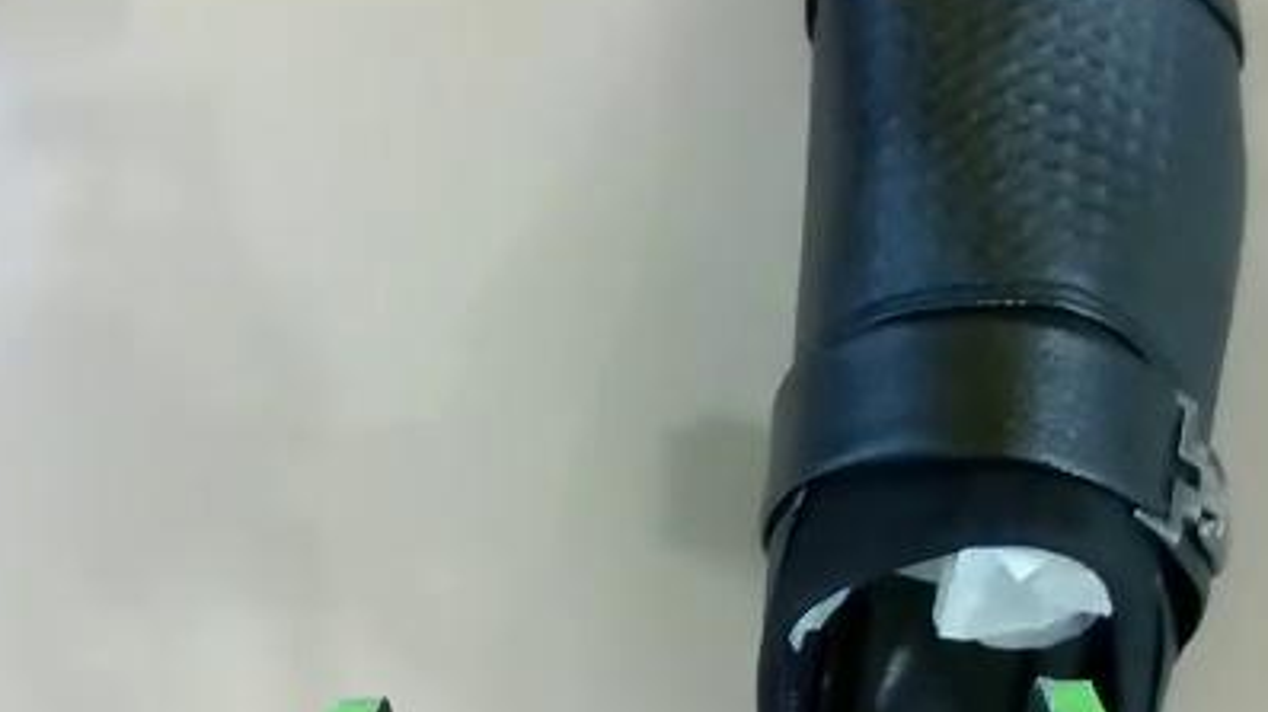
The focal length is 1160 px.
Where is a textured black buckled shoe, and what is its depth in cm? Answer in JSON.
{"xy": [1026, 116], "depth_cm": 17.4}
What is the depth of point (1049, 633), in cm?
16.3
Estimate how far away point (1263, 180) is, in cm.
22.0
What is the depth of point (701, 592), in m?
0.273
